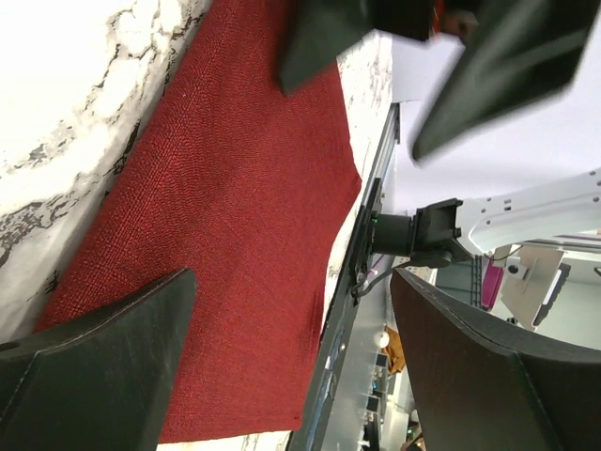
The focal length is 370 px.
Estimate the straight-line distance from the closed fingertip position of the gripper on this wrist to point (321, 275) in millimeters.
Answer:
195

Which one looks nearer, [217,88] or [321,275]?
[217,88]

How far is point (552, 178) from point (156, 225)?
2.768ft

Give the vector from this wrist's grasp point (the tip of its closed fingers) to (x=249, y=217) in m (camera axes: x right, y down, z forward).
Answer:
(-0.023, -0.025, 0.052)

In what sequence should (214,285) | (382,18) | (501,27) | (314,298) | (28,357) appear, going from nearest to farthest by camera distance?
(28,357), (501,27), (214,285), (382,18), (314,298)

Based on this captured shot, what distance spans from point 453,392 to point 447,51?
2.209 ft

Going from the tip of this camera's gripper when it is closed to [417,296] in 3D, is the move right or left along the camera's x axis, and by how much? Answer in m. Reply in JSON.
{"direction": "right", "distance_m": 0.043}

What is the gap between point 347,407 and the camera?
596 mm

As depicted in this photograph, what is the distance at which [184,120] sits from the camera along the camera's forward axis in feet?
0.458

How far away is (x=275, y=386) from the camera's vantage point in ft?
0.849

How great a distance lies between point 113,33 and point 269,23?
0.099 m

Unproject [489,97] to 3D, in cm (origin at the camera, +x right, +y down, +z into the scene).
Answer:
(7.8, -5.5, 15.1)

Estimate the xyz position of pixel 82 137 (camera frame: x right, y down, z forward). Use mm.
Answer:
(-64, -27, 105)

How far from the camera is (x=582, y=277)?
2.571 metres

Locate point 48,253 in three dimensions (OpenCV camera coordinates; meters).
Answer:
(-0.070, 0.006, 0.100)

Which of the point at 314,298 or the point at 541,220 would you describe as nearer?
the point at 314,298

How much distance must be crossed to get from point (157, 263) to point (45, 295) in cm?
3.9

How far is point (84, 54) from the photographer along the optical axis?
10.3 centimetres

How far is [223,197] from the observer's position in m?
0.172

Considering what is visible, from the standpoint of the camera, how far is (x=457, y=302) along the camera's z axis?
0.340ft

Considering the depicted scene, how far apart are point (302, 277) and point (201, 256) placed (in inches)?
5.52

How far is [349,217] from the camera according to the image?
17.91 inches

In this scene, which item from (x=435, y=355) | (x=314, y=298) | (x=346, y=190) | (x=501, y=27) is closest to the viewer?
(x=435, y=355)

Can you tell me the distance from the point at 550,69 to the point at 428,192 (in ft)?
2.374

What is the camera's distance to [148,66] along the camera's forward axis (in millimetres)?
126

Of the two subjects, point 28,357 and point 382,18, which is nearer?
point 28,357

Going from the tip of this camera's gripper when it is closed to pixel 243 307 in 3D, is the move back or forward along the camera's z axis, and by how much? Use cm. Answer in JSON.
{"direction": "forward", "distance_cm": 5.7}
